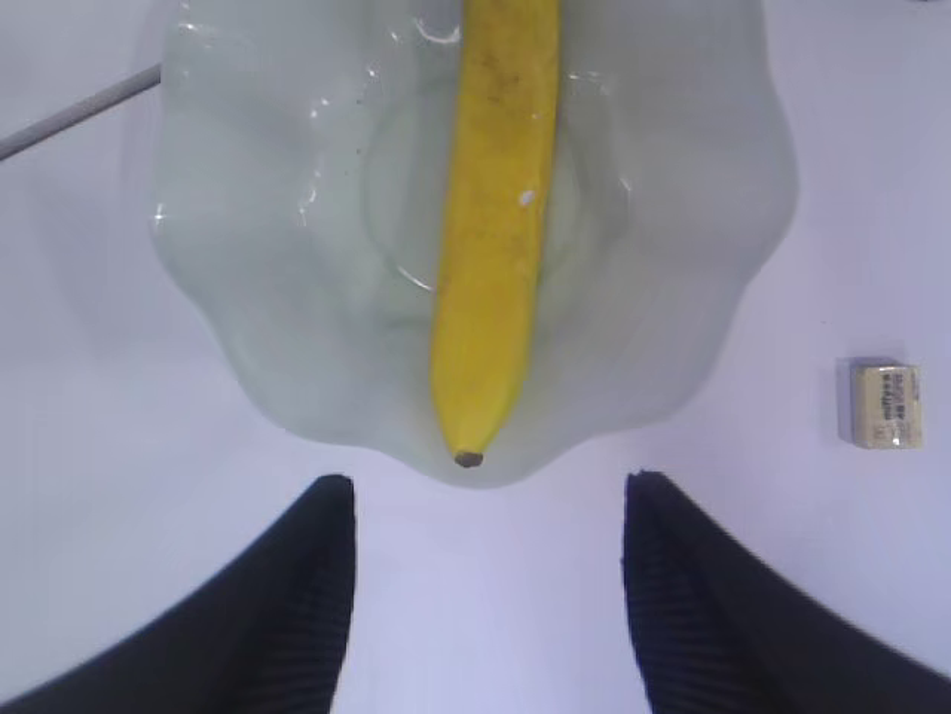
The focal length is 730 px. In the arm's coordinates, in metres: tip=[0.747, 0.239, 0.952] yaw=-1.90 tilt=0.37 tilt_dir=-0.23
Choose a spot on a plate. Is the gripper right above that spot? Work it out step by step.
Plate: at (302, 170)
Going straight down, the gripper lands at: (499, 427)
Gap right in the image ≈ -0.079 m
Gap up in the image ≈ 0.096 m
Image right, in the arm's axes = (cos(yaw), sin(yaw)) = (cos(-1.90), sin(-1.90)) = (-0.323, -0.946)
Image up, in the arm's axes = (-sin(yaw), cos(yaw)) = (0.946, -0.323)
Move = gap right × image right + gap up × image up = -0.079 × (-0.323, -0.946) + 0.096 × (0.946, -0.323) = (0.116, 0.044) m
Target = tip + move = (0.747, 0.239) + (0.116, 0.044) = (0.863, 0.283) m
Length of the move = √(0.116² + 0.044²) = 0.124 m
Lined up (within 0.02 m)? 0.124 ≥ 0.02, so no
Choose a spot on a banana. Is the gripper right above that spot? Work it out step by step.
Banana: at (507, 104)
Going straight down, the gripper lands at: (499, 427)
Gap right in the image ≈ 0.002 m
Gap up in the image ≈ 0.113 m
Image right, in the arm's axes = (cos(yaw), sin(yaw)) = (cos(-1.90), sin(-1.90)) = (-0.323, -0.946)
Image up, in the arm's axes = (-sin(yaw), cos(yaw)) = (0.946, -0.323)
Move = gap right × image right + gap up × image up = 0.002 × (-0.323, -0.946) + 0.113 × (0.946, -0.323) = (0.106, -0.038) m
Target = tip + move = (0.747, 0.239) + (0.106, -0.038) = (0.853, 0.201) m
Length of the move = √(0.106² + (-0.038)²) = 0.113 m
Lined up (within 0.02 m)? 0.113 ≥ 0.02, so no
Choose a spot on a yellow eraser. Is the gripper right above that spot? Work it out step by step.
Yellow eraser: at (886, 390)
Going straight down, the gripper lands at: (499, 427)
Gap right in the image ≈ 0.148 m
Gap up in the image ≈ 0.012 m
Image right, in the arm's axes = (cos(yaw), sin(yaw)) = (cos(-1.90), sin(-1.90)) = (-0.323, -0.946)
Image up, in the arm's axes = (-sin(yaw), cos(yaw)) = (0.946, -0.323)
Move = gap right × image right + gap up × image up = 0.148 × (-0.323, -0.946) + 0.012 × (0.946, -0.323) = (-0.036, -0.144) m
Target = tip + move = (0.747, 0.239) + (-0.036, -0.144) = (0.711, 0.095) m
Length of the move = √((-0.036)² + (-0.144)²) = 0.148 m
Lined up (within 0.02 m)? 0.148 ≥ 0.02, so no
